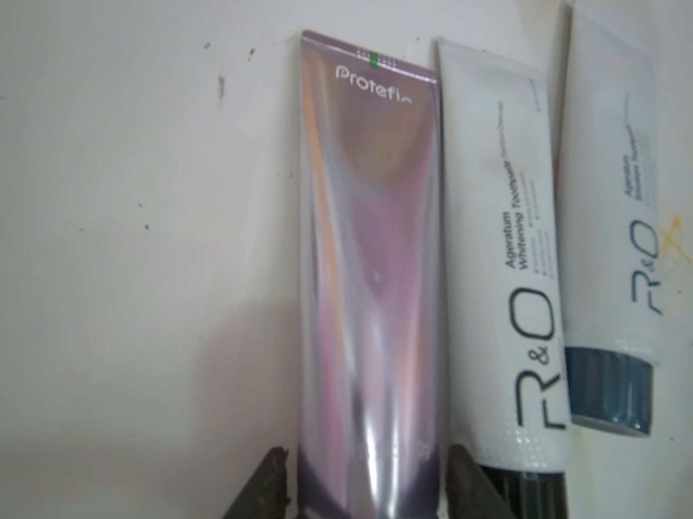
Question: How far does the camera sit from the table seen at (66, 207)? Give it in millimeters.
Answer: 105 mm

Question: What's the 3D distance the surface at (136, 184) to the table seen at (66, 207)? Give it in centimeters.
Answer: 1.8 cm

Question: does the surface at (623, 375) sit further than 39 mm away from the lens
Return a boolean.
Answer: true

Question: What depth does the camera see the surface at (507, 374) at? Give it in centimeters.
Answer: 9.4 cm

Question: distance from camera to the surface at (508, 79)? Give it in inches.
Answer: 5.2 in

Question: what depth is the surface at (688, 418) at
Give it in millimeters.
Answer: 125 mm

